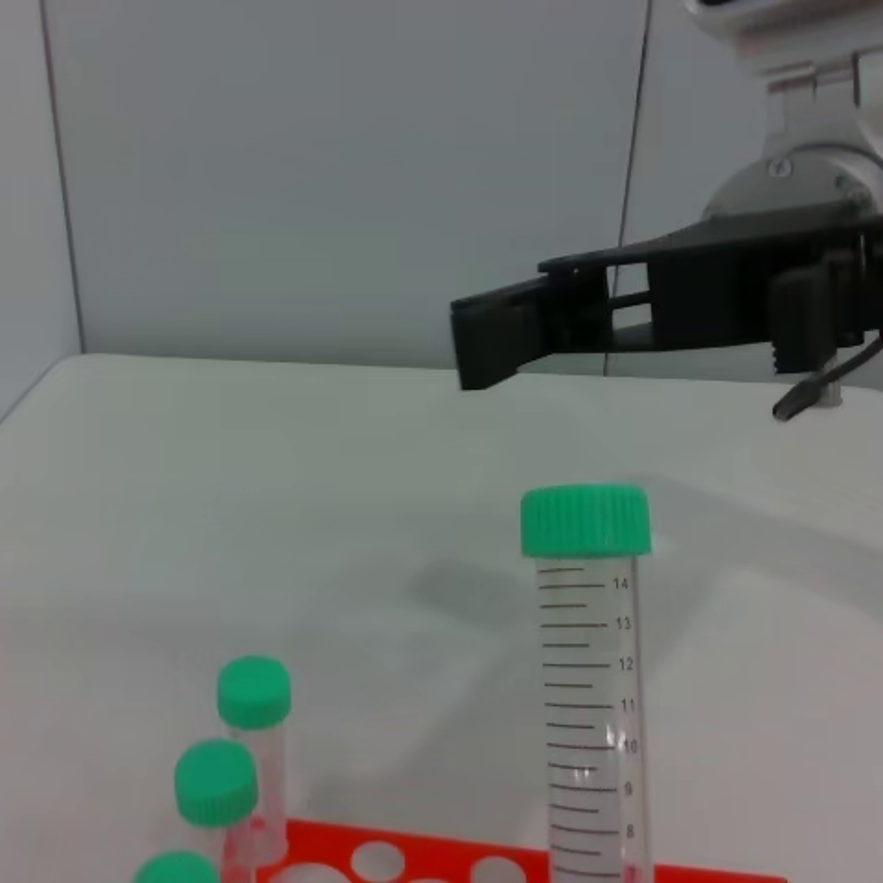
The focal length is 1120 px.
What's the depth of the cap located at [254, 699] in this frame? Answer: 0.311 m
What width must the gripper clear to close on the cap located at [254, 699]? Answer: 0.020 m
